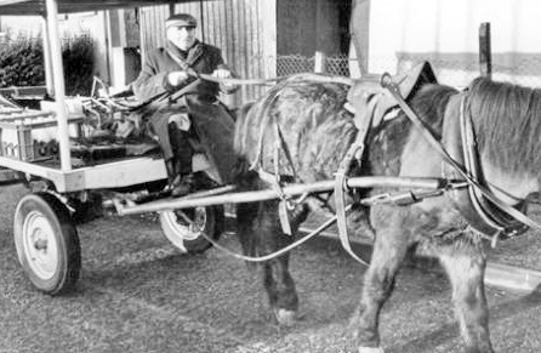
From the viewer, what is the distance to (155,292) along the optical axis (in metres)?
4.94

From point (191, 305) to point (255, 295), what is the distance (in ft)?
1.57

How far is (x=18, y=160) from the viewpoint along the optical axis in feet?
16.0

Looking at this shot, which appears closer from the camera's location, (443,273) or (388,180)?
(388,180)

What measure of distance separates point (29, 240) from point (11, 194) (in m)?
3.82

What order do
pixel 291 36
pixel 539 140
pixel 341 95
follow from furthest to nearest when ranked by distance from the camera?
pixel 291 36 > pixel 341 95 > pixel 539 140

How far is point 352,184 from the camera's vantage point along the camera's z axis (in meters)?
3.53

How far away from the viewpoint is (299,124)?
4.10 m

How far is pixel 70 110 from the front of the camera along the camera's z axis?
17.4 feet

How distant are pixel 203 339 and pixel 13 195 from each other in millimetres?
5292

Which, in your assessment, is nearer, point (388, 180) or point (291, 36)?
point (388, 180)

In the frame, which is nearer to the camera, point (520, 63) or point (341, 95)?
point (341, 95)

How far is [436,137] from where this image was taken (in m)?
3.36

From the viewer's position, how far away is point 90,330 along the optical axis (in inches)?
169

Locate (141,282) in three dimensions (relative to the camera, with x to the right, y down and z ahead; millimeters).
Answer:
(-1013, 827, 5183)

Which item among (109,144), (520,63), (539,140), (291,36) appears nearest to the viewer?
(539,140)

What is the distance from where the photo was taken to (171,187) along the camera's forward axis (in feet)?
16.2

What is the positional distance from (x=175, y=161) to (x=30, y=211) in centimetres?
119

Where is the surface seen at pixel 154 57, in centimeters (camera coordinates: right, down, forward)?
(-97, -99, 547)

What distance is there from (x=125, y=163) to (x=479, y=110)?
8.20 feet

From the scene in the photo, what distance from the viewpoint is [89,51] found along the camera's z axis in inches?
681

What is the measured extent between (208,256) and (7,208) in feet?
10.6

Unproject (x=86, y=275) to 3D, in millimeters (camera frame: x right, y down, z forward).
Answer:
(-1485, 803, 5342)
